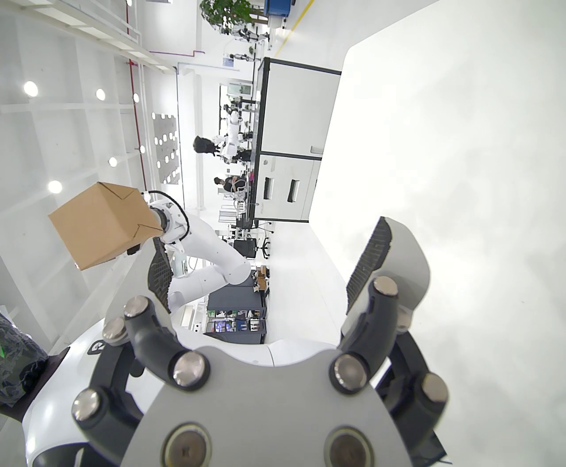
The carton @ [102, 223] is how far from the camera? Measure in centimetres.
24.0 centimetres
Roughly how far is the spot at pixel [469, 111] from the carton @ [102, 223] in the actual scene? Measure in centimetres.
49.8 centimetres
Guess how far the spot at pixel [433, 235] is from the lens. Measure in centimetres.
32.3 centimetres
What distance separates the spot at pixel [440, 350] from the camera? Measure in centimetres.
29.0 centimetres
Camera distance of the spot at pixel [342, 236]? Measure in centimetres.
60.7 centimetres
